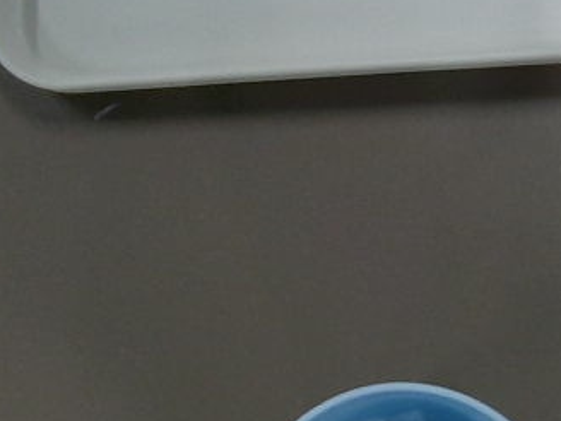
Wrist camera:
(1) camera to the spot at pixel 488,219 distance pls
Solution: The spot at pixel 488,219 has a depth from the camera of 0.260 m.
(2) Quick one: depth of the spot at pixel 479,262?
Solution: The depth of the spot at pixel 479,262 is 0.258 m.
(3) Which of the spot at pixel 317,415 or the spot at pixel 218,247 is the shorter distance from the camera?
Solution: Checking the spot at pixel 317,415 against the spot at pixel 218,247, the one with less depth is the spot at pixel 317,415.
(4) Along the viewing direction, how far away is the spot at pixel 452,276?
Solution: The distance from the camera to the spot at pixel 452,276 is 0.259 m.
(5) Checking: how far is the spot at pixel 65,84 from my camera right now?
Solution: The spot at pixel 65,84 sits 0.292 m from the camera.
